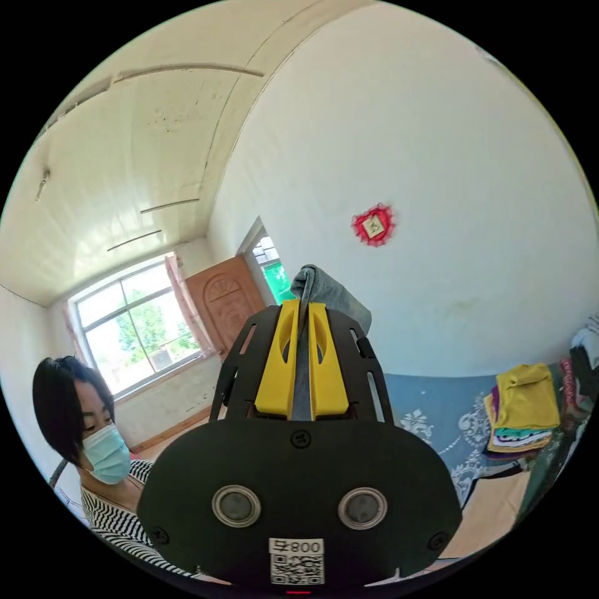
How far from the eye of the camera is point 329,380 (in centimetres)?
6.9

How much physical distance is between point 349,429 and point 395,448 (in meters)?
0.017

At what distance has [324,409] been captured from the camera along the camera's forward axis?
6.0cm

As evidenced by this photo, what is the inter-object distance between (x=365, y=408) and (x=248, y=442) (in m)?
0.045

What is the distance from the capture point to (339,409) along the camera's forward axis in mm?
60

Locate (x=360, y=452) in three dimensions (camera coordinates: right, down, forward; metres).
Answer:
(0.020, 0.045, 0.041)

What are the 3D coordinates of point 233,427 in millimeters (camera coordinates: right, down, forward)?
(-21, 39, 47)

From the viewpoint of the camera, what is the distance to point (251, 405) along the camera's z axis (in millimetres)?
61

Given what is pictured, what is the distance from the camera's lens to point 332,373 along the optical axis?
72mm

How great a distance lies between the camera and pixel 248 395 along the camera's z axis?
63 millimetres

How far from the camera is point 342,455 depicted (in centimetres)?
4.1

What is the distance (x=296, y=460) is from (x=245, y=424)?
2.0 centimetres

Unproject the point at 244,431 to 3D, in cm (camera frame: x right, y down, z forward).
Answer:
(-1.7, 4.0, 4.6)

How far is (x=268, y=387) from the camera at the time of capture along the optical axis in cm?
6.7

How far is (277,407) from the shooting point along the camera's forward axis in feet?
0.199
